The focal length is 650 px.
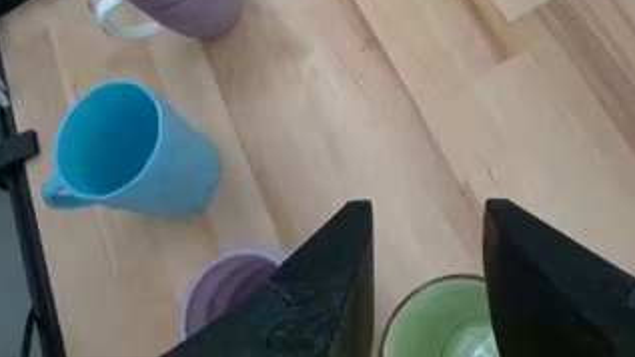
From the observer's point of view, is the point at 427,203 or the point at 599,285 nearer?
the point at 599,285

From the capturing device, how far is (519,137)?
454mm

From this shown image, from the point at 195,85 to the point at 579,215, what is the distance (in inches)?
13.17

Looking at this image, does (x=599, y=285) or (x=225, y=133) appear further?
(x=225, y=133)

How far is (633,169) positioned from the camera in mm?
420

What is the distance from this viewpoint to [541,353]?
0.080m

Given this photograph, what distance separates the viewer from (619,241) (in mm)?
412

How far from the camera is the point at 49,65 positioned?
64.4cm

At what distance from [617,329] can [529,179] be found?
39.9 centimetres

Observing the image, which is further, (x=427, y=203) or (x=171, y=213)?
(x=171, y=213)

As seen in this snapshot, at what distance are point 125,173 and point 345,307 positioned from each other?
0.465 meters

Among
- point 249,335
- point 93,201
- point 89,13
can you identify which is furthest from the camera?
point 89,13

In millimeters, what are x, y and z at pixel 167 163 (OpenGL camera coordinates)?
(-103, 12, -464)

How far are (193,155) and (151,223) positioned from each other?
88 mm

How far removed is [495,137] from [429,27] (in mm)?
108

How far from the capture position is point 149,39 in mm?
607

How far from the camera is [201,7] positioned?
0.524 meters

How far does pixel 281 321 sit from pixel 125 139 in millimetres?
462

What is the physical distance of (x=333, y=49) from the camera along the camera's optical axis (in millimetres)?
532

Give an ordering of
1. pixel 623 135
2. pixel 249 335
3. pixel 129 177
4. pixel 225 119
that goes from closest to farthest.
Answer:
pixel 249 335, pixel 623 135, pixel 129 177, pixel 225 119

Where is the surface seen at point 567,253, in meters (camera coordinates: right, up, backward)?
(0.032, -0.010, -0.083)

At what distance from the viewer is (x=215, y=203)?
0.532 m

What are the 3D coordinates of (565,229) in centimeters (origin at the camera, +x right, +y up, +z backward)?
(16.6, -3.4, -42.7)
